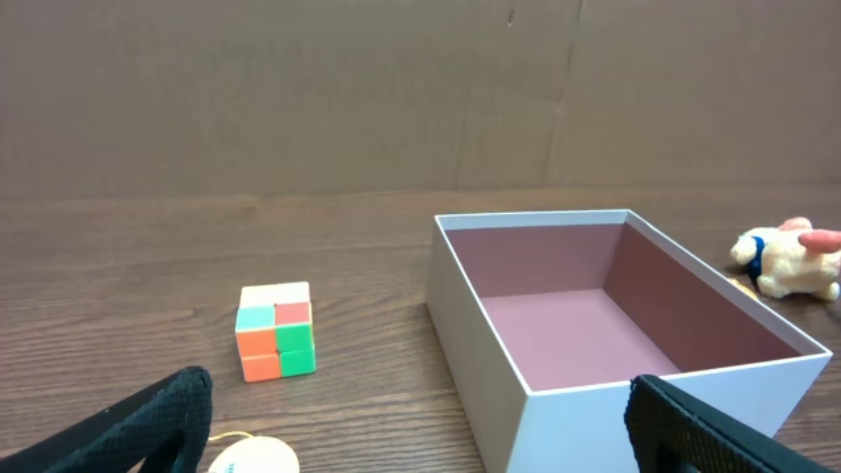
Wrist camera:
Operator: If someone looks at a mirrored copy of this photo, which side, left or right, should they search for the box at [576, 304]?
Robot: left
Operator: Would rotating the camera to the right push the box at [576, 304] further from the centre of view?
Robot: no
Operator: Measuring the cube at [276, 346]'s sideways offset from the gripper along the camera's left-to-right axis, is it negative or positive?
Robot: negative
